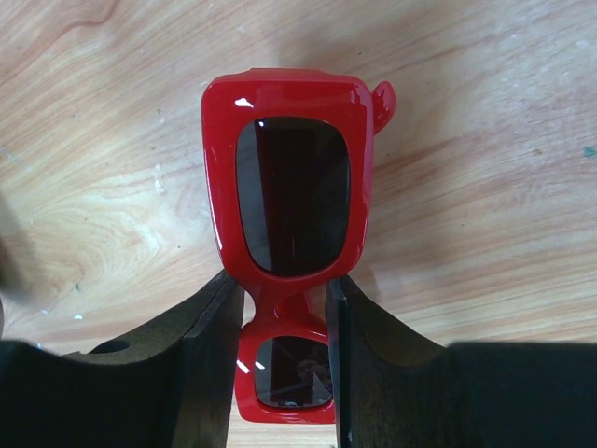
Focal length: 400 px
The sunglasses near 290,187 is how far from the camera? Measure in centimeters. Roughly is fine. Estimated at 11 cm.
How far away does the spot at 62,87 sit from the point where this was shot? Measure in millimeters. Roughly 154 mm.
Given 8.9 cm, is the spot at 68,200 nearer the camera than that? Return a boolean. false
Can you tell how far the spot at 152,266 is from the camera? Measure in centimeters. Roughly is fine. Around 19 cm.
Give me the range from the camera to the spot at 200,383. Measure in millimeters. About 84 mm from the camera.
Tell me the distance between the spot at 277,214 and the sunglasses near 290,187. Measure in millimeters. Somewhere around 9 mm.
